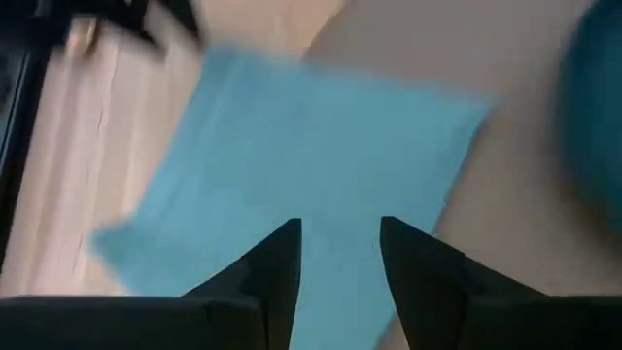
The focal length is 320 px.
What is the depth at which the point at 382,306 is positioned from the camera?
0.641 ft

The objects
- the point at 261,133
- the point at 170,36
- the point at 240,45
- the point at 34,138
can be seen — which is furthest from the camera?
the point at 34,138

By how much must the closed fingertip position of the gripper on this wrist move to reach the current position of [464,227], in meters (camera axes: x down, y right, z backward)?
(0.011, 0.081, -0.080)

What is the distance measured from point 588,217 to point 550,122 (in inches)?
2.28

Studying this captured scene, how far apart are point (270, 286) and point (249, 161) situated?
208 mm

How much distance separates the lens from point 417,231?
0.300ft

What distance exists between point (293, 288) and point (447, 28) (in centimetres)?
22.2

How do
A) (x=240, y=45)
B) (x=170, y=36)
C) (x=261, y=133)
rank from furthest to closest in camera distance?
(x=170, y=36) → (x=240, y=45) → (x=261, y=133)

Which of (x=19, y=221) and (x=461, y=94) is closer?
(x=461, y=94)

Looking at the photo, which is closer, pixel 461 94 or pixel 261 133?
pixel 461 94

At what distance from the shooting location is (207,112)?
293mm

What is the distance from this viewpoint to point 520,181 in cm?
18.4

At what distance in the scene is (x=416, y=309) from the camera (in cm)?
7.8

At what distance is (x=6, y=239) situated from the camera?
1.184 feet

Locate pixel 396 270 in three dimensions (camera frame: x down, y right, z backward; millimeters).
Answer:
(27, 24, -90)

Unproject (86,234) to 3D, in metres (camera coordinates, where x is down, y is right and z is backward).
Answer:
(0.057, -0.228, -0.313)

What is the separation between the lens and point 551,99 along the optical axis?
0.189 meters

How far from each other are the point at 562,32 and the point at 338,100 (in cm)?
14.9

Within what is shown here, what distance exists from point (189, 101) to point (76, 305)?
0.990 feet

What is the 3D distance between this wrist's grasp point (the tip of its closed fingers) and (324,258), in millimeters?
113

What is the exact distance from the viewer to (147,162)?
1.004 ft

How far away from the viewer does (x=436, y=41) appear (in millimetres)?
226

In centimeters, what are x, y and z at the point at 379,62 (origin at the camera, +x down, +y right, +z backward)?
(-8.8, 5.0, -23.9)

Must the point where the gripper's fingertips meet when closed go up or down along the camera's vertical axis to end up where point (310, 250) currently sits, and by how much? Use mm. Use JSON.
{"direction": "down", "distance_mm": 32}

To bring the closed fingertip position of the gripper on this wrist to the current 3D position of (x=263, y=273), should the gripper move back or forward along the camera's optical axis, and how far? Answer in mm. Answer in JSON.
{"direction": "back", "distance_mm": 44}

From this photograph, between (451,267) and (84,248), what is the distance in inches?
14.08

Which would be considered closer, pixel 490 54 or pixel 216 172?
pixel 490 54
